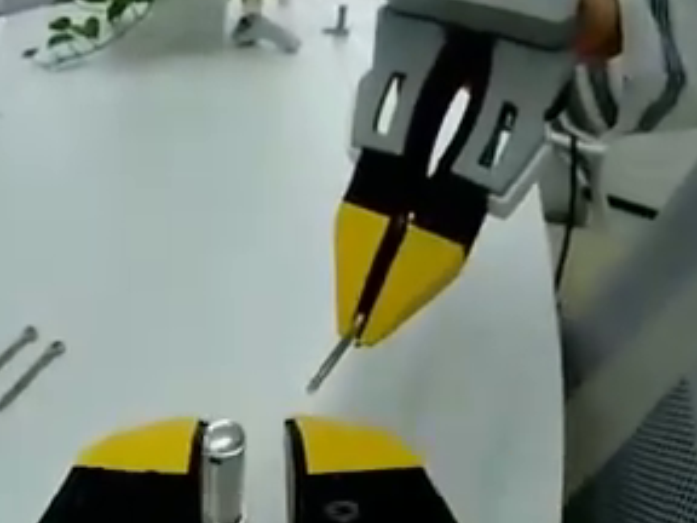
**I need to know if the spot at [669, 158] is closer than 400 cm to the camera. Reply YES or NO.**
YES

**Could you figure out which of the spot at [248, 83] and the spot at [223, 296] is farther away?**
The spot at [248, 83]

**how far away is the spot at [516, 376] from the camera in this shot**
27.6 cm

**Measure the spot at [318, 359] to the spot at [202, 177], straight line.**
20.8 cm

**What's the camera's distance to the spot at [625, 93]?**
22.4 cm

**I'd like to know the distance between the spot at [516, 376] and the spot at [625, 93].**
16.0 cm

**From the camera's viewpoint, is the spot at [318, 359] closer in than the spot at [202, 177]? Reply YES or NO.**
YES

